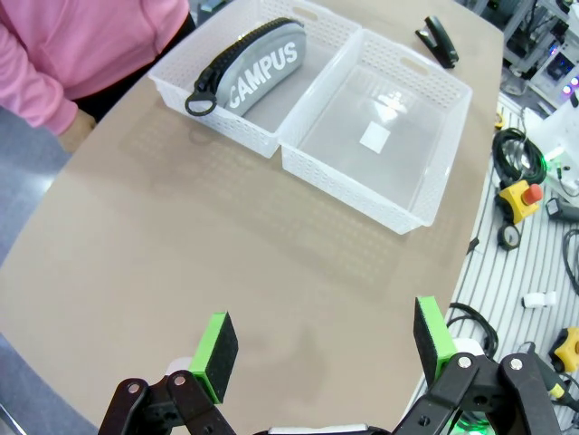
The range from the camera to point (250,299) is 39.1 centimetres.
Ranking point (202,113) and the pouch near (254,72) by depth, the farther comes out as the pouch near (254,72).
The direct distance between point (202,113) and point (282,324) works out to 27.7 centimetres.
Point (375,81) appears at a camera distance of 53.0 centimetres.
